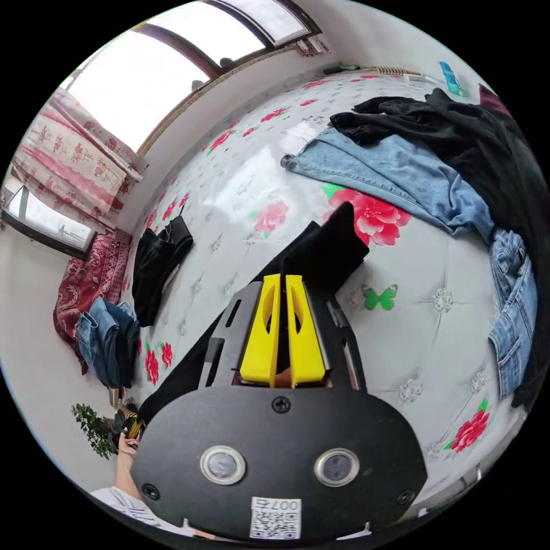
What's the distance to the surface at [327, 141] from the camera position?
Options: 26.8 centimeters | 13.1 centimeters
26.8 centimeters
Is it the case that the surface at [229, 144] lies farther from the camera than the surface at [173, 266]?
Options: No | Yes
Yes
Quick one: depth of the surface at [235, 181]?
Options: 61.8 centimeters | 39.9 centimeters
39.9 centimeters
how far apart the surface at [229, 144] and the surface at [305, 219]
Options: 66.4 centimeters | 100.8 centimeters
66.4 centimeters
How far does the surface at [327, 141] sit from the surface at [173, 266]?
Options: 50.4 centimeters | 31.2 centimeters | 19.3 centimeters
50.4 centimeters
